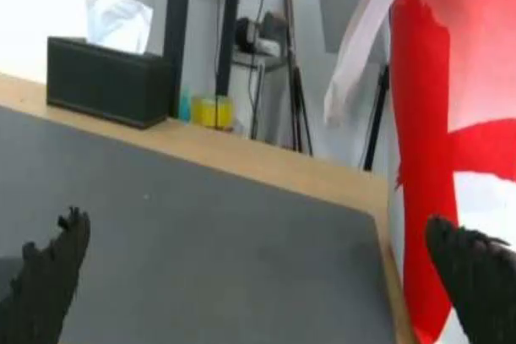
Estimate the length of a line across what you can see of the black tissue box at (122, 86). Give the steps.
Real size ≈ 23.7 cm
Edges: (47, 70), (169, 96)
Size in pixels = √((169 − 47)² + (96 − 70)²) = 125 px
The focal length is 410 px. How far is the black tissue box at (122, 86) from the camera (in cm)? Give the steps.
Depth = focal length × real size ÷ size in pixels = 410 × 23.7 ÷ 125 = 77.7 cm
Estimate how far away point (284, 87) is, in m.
2.730
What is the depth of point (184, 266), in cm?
38.8
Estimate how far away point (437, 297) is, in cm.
29.0
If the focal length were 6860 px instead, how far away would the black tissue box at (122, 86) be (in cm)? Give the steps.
Depth = focal length × real size ÷ size in pixels = 6860 × 23.7 ÷ 125 = 1300.7 cm
